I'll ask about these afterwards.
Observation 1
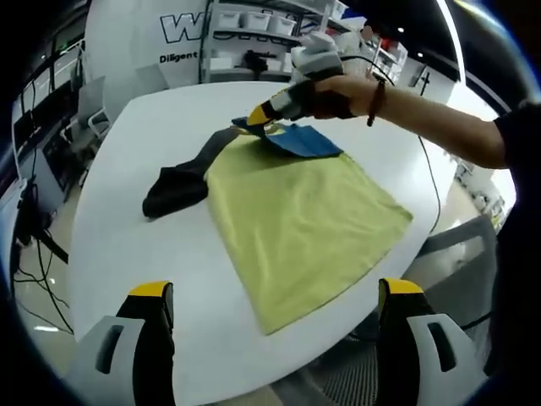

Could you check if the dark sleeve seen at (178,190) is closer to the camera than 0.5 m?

yes

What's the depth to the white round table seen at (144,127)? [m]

0.408

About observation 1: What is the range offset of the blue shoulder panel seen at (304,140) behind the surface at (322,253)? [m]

0.209

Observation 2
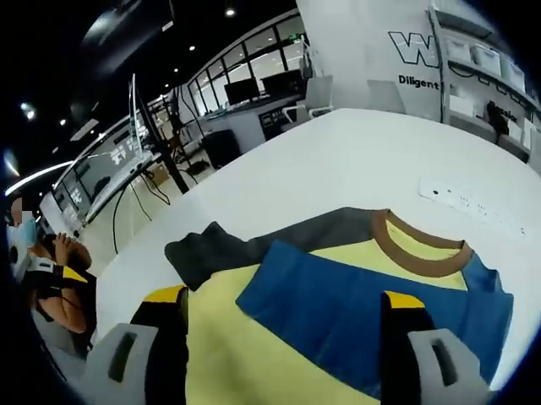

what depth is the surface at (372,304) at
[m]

0.126

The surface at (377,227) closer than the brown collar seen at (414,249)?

no

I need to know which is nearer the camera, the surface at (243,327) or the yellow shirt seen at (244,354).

yellow shirt seen at (244,354)

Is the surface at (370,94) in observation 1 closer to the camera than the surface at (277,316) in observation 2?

no

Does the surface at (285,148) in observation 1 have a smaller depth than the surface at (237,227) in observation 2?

no

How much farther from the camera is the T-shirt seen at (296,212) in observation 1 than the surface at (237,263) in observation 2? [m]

0.082

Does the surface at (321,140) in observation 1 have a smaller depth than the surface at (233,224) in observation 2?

no

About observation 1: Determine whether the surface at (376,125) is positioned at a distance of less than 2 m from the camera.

yes

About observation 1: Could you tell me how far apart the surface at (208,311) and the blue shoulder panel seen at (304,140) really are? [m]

0.429

